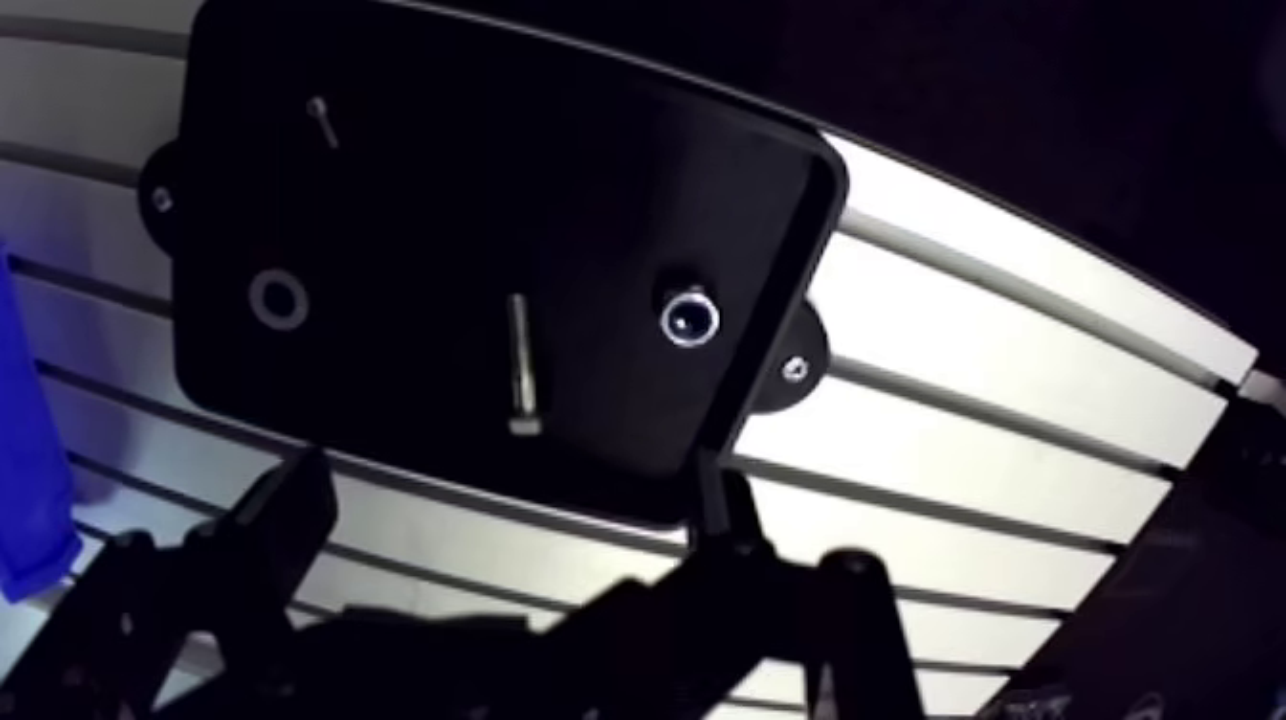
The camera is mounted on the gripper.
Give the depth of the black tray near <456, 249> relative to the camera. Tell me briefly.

That's 22.1 centimeters.

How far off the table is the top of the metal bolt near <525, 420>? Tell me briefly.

Its top is 2.2 centimeters up.

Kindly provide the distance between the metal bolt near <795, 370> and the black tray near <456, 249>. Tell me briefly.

The distance is about 11.6 centimeters.

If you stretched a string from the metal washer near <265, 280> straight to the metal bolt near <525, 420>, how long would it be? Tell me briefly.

Around 10.1 centimeters.

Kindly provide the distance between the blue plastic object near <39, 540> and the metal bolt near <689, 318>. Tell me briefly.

30.7 centimeters or so.

